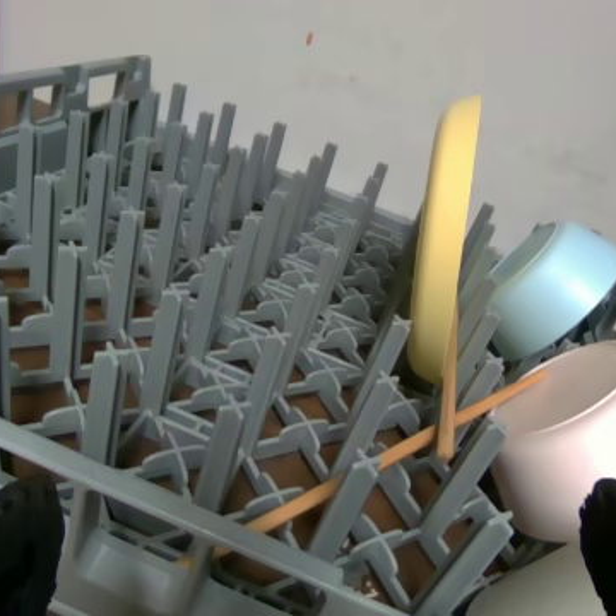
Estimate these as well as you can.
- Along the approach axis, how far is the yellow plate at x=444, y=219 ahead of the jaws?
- 19.4 centimetres
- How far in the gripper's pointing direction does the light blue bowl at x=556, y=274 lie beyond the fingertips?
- 27.9 centimetres
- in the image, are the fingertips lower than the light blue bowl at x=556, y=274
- Yes
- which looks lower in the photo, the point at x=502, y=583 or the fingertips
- The point at x=502, y=583
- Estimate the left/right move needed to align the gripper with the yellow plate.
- Right 5.9 centimetres
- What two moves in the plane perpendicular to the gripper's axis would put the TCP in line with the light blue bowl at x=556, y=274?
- Right 15.9 centimetres, then down 7.3 centimetres
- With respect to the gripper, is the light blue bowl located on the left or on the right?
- Right
